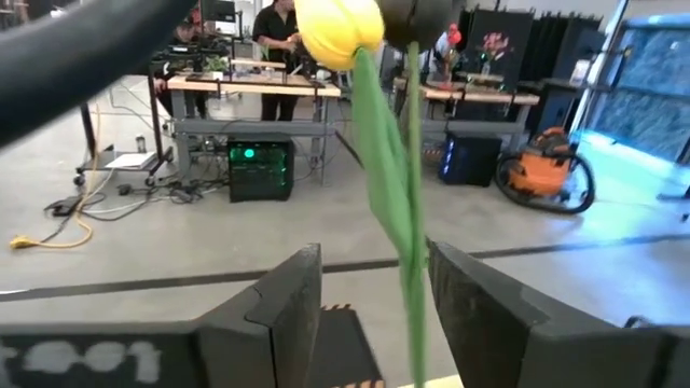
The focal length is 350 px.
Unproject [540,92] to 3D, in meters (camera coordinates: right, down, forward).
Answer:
(1.991, -1.084, 3.566)

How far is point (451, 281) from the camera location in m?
0.087

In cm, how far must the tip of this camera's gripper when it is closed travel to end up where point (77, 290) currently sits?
211.8

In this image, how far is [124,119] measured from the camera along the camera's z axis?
3438 mm

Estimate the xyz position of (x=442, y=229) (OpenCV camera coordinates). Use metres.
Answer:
(0.719, 0.239, 2.636)

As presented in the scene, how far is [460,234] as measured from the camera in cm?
259.3

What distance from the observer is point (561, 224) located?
2.881 m

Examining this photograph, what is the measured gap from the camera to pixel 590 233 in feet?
9.160

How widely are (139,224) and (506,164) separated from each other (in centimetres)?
315.5

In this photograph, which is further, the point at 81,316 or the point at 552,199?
the point at 552,199

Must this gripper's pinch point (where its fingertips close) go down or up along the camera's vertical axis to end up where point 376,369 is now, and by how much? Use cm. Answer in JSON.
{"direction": "down", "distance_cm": 70.4}

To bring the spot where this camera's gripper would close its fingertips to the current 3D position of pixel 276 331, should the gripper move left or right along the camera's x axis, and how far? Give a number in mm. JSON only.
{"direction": "left", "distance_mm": 22}

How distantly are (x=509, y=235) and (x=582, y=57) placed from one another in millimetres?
2237

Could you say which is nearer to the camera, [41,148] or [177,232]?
[177,232]

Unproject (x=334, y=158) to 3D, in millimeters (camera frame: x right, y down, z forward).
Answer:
(-135, -413, 3766)

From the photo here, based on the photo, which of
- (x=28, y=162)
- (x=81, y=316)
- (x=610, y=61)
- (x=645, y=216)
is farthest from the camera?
(x=610, y=61)

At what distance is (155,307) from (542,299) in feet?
6.290

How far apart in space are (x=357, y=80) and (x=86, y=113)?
336.2 cm

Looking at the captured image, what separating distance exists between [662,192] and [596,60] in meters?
1.659

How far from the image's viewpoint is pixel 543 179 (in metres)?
3.148

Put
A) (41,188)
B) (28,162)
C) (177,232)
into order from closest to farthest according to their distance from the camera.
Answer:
(177,232), (41,188), (28,162)

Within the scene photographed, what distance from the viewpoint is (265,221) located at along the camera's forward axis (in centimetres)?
247.6

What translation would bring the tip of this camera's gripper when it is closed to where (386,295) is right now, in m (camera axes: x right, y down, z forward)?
(0.205, 0.521, 1.805)

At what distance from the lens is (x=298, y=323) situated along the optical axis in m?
0.074

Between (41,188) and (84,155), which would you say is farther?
(84,155)

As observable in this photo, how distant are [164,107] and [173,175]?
553 mm

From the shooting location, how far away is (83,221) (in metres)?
2.232
